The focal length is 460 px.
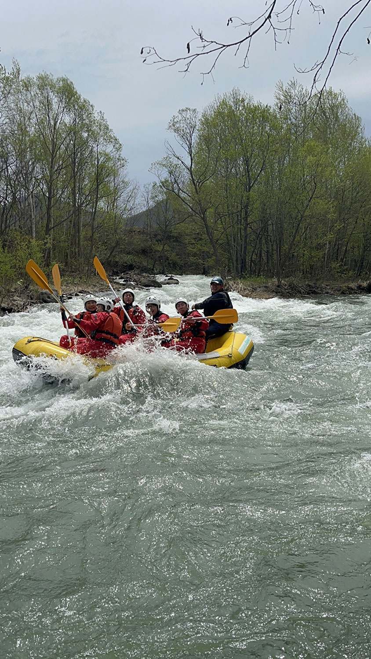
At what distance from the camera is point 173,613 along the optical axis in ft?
7.79

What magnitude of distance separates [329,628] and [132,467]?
204cm

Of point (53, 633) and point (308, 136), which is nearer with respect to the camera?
point (53, 633)

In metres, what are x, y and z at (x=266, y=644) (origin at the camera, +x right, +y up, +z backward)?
(0.38, -1.47, -2.17)

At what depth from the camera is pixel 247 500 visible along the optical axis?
335 cm

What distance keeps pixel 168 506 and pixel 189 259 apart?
109 ft

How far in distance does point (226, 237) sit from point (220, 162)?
474 cm

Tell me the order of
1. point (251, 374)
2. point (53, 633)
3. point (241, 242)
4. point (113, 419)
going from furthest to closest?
1. point (241, 242)
2. point (251, 374)
3. point (113, 419)
4. point (53, 633)

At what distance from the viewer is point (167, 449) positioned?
4.23 metres

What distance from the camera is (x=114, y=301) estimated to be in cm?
771

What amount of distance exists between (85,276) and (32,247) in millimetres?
7354

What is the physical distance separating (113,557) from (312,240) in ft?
70.4

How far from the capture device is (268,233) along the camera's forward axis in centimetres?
2408

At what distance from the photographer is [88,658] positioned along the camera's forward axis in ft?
6.95

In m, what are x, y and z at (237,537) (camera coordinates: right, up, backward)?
(0.33, -1.32, -2.96)

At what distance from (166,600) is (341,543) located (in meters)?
1.14

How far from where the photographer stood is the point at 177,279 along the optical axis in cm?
2702

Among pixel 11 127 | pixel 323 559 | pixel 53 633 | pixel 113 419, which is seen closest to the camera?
pixel 53 633

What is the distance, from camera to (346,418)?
495 cm

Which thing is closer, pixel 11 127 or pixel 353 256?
pixel 11 127

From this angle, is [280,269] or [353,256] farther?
[353,256]

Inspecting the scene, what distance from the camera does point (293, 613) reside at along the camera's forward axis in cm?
234

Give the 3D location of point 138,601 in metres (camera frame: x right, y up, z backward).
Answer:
(-0.25, -1.44, -2.46)
